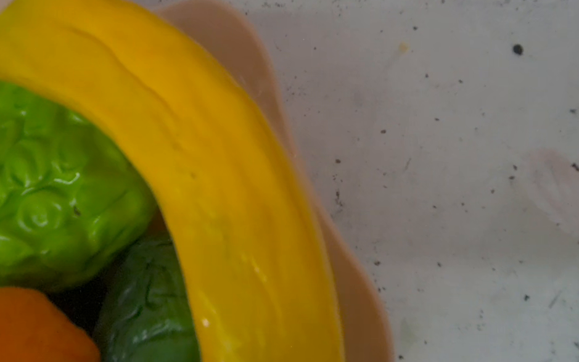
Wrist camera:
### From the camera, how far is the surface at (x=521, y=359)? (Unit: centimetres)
approximately 16.9 cm

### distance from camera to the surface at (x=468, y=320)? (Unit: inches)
approximately 6.8 in

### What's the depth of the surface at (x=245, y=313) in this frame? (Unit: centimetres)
approximately 7.6 cm

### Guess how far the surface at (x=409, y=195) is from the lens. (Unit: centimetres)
approximately 17.9 cm

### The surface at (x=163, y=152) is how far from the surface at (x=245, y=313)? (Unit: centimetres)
approximately 3.3 cm

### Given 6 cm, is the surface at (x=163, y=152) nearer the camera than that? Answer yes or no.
no

